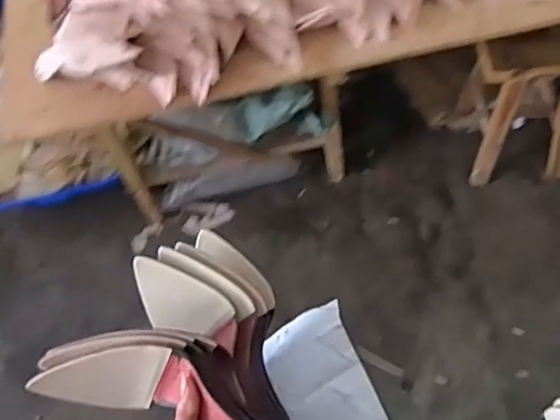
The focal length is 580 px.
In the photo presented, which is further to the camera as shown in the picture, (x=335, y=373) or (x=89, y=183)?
(x=89, y=183)

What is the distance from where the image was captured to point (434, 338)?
1524 millimetres

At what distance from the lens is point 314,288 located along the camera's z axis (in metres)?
1.619

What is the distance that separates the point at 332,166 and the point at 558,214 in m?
0.703

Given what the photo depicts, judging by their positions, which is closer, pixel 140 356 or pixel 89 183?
pixel 140 356

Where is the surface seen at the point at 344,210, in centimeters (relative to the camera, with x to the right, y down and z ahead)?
(20.9, -0.1, 180.4)

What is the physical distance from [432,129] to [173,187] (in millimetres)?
908

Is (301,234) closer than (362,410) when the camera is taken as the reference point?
No

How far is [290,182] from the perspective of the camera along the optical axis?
1839 mm

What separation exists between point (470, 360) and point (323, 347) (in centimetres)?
104.3

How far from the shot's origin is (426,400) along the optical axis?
4.797ft

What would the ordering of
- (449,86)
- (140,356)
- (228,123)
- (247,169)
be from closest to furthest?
(140,356) → (228,123) → (247,169) → (449,86)

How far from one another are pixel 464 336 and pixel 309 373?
1050mm

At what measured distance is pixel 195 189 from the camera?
1.765 m

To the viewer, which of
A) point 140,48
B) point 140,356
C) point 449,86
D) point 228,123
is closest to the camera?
point 140,356

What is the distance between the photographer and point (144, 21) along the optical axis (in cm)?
105.3

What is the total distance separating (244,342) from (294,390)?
0.074 m

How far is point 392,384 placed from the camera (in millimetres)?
1475

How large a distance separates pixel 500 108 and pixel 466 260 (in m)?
0.467

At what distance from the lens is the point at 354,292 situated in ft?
5.184

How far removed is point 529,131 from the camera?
1874 mm

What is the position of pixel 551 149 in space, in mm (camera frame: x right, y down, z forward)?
(825, -185, 1676)

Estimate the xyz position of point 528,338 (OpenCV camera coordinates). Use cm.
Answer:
(66.7, 34.3, 150.7)
